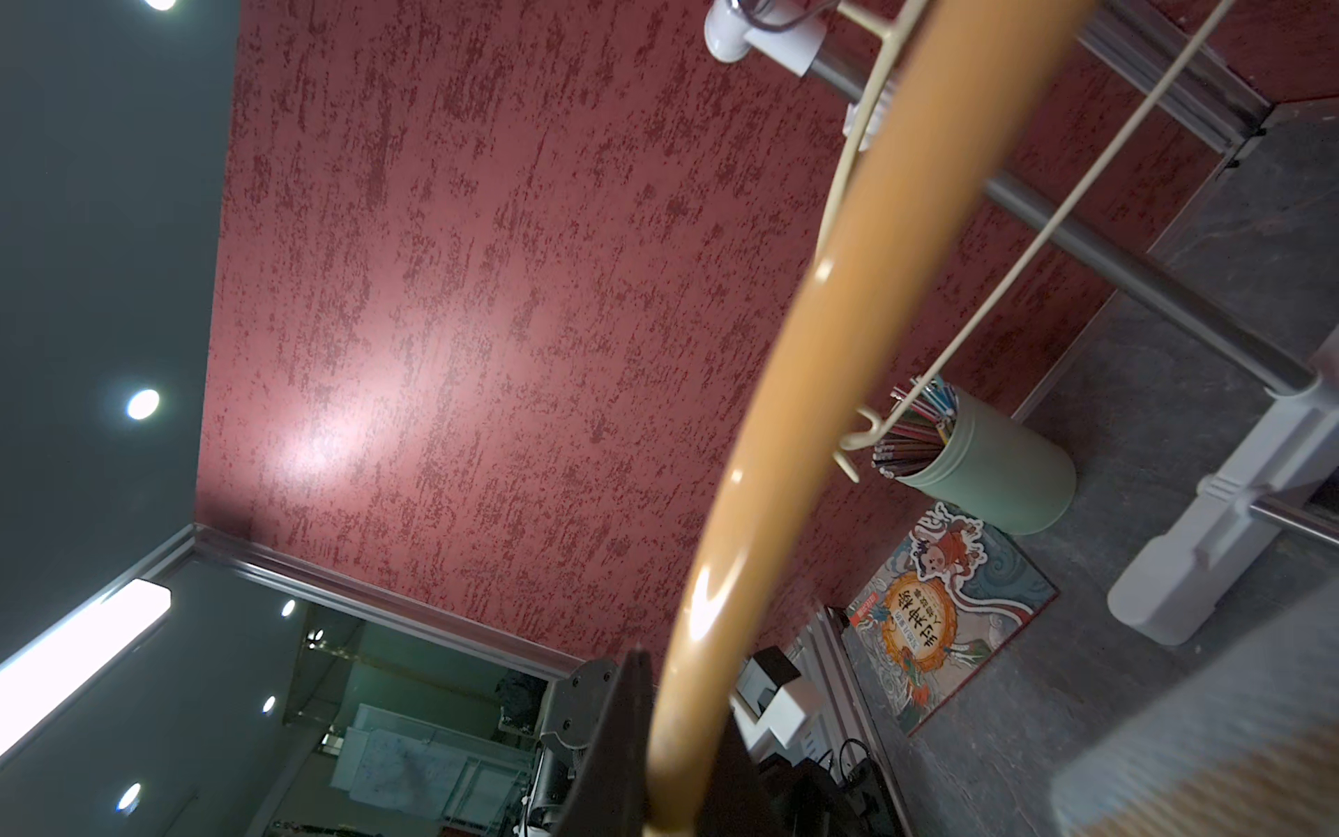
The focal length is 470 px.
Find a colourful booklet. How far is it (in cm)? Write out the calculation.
Location: (955, 591)
Edges: (872, 667), (1007, 539)
Apparent size = √((1007 - 872)² + (667 - 539)²) = 186 px
Real size ≈ 23.0 cm
Distance from the camera = focal length × real size / apparent size = 470 × 23.0 / 186 = 58.1 cm
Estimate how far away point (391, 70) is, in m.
0.473
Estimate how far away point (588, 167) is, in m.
0.510
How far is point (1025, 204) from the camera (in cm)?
27.1
